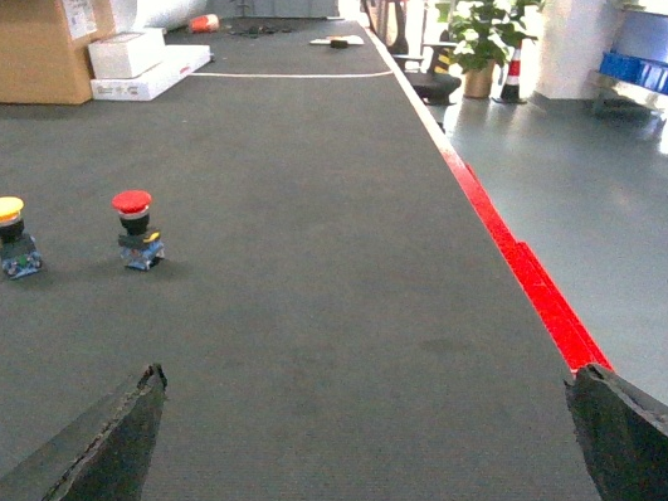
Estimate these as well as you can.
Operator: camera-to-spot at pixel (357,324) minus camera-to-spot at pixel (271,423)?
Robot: 10.5 cm
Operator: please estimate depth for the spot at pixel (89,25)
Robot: 115.2 cm
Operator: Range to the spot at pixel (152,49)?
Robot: 130.1 cm
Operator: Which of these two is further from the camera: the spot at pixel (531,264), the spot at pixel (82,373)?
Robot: the spot at pixel (531,264)
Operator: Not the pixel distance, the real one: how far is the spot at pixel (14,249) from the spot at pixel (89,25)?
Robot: 86.6 cm
